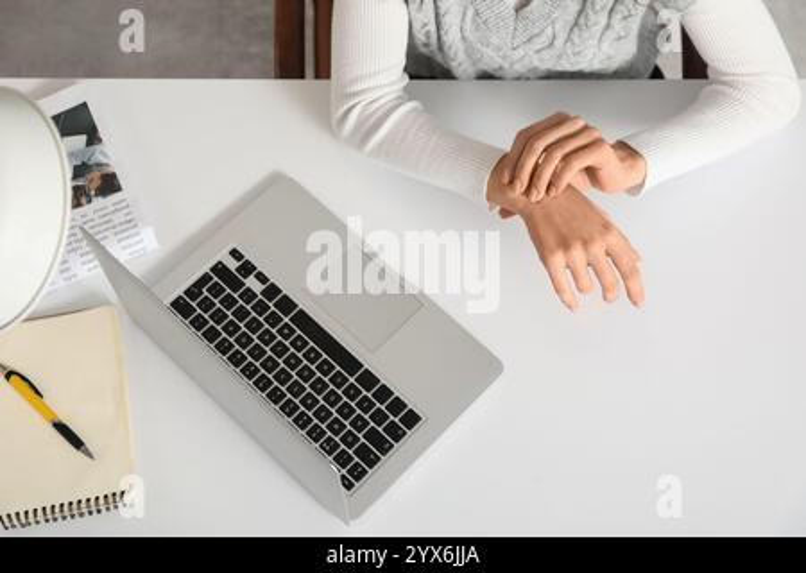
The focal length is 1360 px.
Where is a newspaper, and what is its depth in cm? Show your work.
Location: (94, 190)
Edges: (74, 86), (97, 267)
Size in the image = √((97 - 74)² + (267 - 86)²) = 182 px
True size ≈ 19.7 cm
Distance from the camera = focal length × true size / size in the image = 1360 × 19.7 / 182 = 147.2 cm
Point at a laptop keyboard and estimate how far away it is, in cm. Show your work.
Location: (296, 366)
Edges: (197, 276), (391, 453)
Size in the image = √((391 - 197)² + (453 - 276)²) = 263 px
True size ≈ 27.6 cm
Distance from the camera = focal length × true size / size in the image = 1360 × 27.6 / 263 = 142.7 cm
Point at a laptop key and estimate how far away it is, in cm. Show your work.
Location: (326, 342)
Edges: (294, 314), (357, 371)
Size in the image = √((357 - 294)² + (371 - 314)²) = 85 px
True size ≈ 9.0 cm
Distance from the camera = focal length × true size / size in the image = 1360 × 9.0 / 85 = 144.0 cm
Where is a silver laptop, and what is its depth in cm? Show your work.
Location: (310, 350)
Edges: (85, 235), (436, 436)
Size in the image = √((436 - 85)² + (436 - 235)²) = 404 px
True size ≈ 42.6 cm
Distance from the camera = focal length × true size / size in the image = 1360 × 42.6 / 404 = 143.4 cm
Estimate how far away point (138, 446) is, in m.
1.436
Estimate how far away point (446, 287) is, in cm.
145.9
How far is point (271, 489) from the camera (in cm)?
142.6
